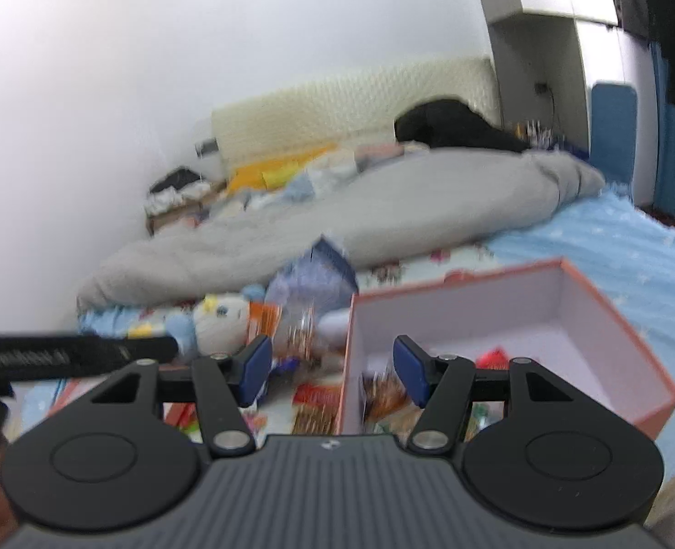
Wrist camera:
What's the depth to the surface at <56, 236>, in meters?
The surface at <56, 236> sits about 1.139 meters away.
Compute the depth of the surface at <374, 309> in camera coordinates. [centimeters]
Depth: 49.8 centimeters.
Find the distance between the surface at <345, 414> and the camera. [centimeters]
The surface at <345, 414> sits about 31.7 centimeters away.
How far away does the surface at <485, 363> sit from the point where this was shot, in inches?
It's roughly 16.4 inches from the lens.
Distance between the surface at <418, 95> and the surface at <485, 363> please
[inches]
Approximately 72.5 inches.
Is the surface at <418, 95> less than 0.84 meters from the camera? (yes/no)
No
